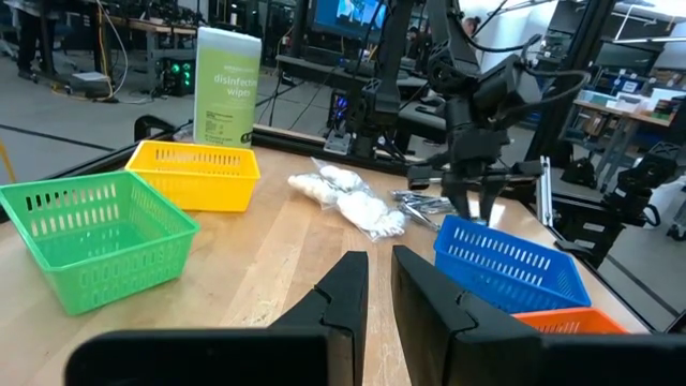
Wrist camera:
Operator: If this photo were flipped horizontally, which side would the orange tray at (572, 321) be on, left or right?
Robot: left
Operator: Does the left half of the photo contain less or more of the orange tray at (572, 321) than the right half?
Robot: less
Operator: If the robot turned its wrist camera as little as possible so that the blue tray at (520, 290) just slipped out of view, would it turn left or right?
Robot: left
